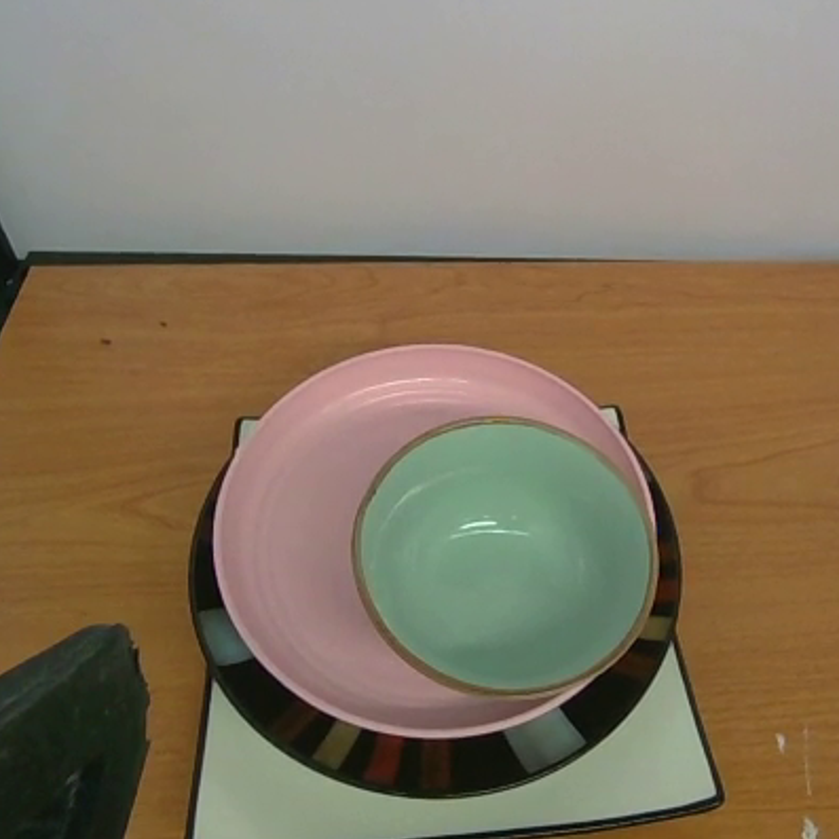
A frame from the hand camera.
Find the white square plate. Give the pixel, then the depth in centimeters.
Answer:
x=628, y=797, 33.3 cm
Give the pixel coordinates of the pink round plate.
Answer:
x=290, y=539
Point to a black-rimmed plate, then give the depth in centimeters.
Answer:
x=449, y=759, 31.8 cm
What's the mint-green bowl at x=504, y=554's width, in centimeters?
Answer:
11.6
